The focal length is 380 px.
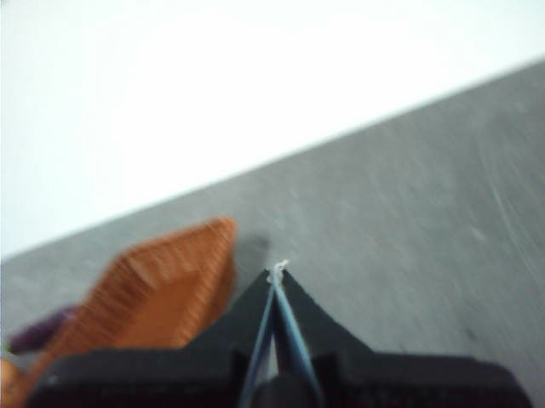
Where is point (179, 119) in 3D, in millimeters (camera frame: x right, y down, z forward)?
(-202, -169, 777)

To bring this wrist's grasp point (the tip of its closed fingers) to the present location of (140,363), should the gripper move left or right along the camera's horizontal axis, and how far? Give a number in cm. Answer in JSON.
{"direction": "left", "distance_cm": 2.0}

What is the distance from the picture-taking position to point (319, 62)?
27.63 inches

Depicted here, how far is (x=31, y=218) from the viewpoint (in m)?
0.932

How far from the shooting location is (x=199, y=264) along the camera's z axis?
0.523 meters

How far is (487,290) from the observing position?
325 mm

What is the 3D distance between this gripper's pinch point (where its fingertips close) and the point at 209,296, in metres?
0.272

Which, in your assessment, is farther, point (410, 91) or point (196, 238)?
point (410, 91)

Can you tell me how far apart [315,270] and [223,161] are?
0.448 m

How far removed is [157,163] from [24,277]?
366 millimetres

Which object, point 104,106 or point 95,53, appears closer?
point 95,53

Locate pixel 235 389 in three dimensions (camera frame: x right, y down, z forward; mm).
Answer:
(-7, 30, 62)

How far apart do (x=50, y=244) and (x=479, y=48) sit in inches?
39.90

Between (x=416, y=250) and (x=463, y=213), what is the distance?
7.1cm

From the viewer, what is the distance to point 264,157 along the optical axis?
0.811 metres

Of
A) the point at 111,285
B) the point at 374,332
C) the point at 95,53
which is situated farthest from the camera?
the point at 95,53

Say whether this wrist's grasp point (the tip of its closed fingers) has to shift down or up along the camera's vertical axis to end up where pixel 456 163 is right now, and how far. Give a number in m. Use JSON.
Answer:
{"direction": "up", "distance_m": 0.078}

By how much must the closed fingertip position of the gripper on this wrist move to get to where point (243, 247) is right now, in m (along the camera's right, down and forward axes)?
(-0.051, 0.039, 0.418)

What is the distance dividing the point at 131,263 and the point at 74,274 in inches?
10.35

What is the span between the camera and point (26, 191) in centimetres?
89.0

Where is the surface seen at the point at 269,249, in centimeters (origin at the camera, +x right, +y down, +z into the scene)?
(-1.3, 6.3, 51.8)

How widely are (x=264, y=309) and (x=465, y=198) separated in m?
0.408

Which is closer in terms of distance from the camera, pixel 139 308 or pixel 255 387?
pixel 255 387

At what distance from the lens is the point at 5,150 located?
837mm

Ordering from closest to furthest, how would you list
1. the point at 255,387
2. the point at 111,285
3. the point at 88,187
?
the point at 255,387 < the point at 111,285 < the point at 88,187

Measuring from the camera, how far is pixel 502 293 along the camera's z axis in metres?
0.316

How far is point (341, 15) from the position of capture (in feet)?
2.163
